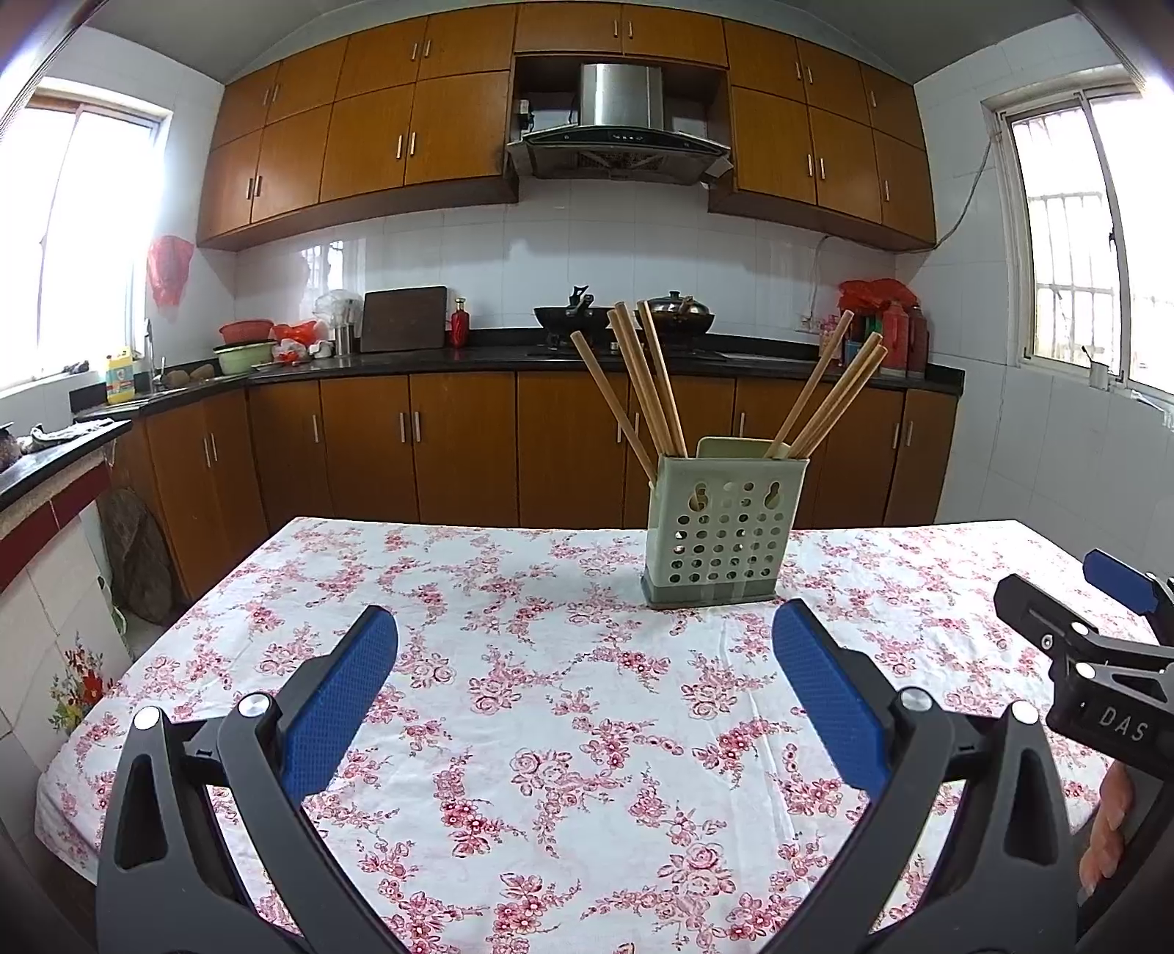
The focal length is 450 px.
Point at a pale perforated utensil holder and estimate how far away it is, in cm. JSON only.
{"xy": [723, 505], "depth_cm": 35.3}
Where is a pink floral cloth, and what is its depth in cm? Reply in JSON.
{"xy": [572, 766], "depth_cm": 22.2}
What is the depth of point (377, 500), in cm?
155.4
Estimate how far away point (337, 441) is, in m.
1.473
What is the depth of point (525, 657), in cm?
31.6
